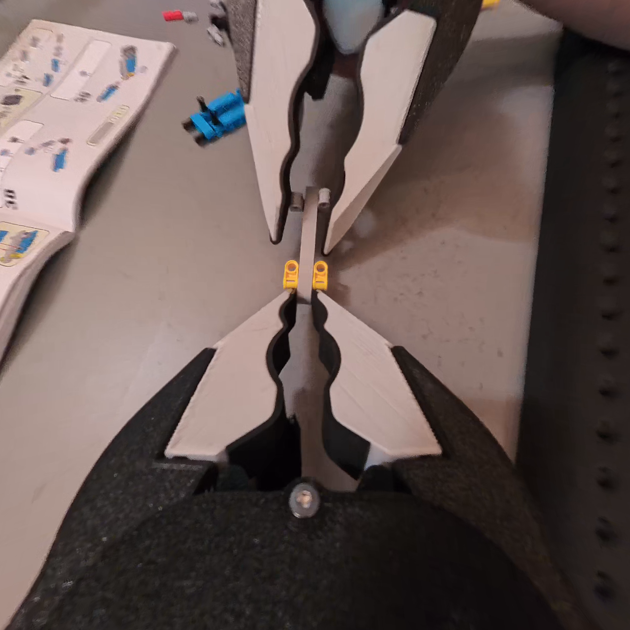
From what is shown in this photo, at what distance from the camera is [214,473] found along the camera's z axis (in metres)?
0.060

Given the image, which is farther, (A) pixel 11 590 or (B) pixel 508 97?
(B) pixel 508 97

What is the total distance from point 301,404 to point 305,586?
4.66 inches

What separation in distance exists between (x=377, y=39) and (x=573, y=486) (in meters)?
0.214

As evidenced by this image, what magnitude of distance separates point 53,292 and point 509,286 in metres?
0.291

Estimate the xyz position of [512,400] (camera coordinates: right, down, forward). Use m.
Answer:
(0.113, 0.050, 0.164)

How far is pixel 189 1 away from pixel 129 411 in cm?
35.2

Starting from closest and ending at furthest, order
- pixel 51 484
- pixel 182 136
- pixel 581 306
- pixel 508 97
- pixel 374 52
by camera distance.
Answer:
pixel 374 52, pixel 51 484, pixel 581 306, pixel 182 136, pixel 508 97

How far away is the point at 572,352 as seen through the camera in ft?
0.510

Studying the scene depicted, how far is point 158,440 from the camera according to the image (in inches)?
2.52

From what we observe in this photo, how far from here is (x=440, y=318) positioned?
17.7 centimetres

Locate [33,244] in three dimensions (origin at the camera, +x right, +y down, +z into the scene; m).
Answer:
(-0.173, -0.043, 0.167)

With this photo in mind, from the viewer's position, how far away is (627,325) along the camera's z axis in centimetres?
15.8

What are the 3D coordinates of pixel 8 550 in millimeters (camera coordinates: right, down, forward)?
(-151, 116, 132)

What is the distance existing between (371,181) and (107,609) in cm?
15.6

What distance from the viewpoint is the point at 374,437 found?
2.63 inches

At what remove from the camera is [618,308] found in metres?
0.161

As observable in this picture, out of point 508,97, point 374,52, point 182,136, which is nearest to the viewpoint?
point 374,52

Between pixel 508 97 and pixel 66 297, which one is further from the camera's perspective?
pixel 508 97

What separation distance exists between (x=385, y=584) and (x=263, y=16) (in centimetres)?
17.6

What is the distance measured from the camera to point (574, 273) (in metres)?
0.170

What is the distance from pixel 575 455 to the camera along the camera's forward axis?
0.456 feet

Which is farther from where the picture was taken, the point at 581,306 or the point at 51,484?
the point at 581,306
